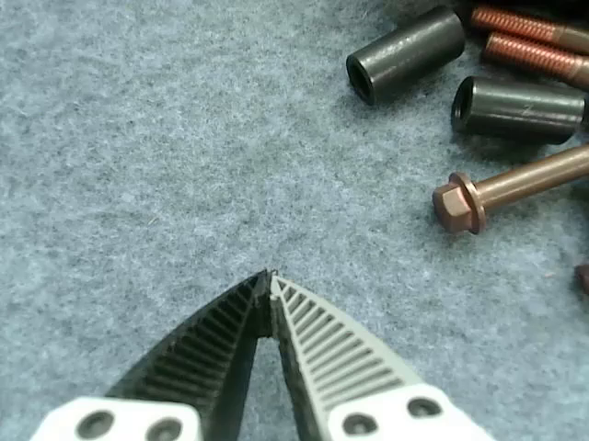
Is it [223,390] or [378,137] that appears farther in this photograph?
[378,137]

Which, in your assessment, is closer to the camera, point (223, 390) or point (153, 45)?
point (223, 390)

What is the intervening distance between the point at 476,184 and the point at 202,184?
88mm

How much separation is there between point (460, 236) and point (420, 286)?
2.1 cm

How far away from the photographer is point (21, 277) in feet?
0.455

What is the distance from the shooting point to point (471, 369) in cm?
13.4

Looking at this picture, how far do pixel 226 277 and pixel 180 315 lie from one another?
0.019 metres

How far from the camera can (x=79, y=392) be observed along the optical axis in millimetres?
135

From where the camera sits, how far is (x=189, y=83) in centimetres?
14.5

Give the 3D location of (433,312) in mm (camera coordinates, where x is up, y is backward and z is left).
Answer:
(-30, -136, -45)

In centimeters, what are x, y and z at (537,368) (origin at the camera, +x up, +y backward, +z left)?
(-4.7, -13.3, -7.8)

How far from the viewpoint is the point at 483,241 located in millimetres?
138

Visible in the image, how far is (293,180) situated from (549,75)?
9.3 centimetres

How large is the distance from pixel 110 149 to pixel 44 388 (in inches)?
3.21

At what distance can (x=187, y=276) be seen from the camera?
5.43 inches

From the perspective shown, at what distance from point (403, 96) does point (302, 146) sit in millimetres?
39

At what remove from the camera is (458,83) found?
0.471ft

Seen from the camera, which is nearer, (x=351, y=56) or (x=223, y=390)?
(x=223, y=390)

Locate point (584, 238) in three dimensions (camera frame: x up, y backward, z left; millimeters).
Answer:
(-6, -137, -96)

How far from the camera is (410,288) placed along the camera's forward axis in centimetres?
13.7

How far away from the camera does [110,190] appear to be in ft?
0.464
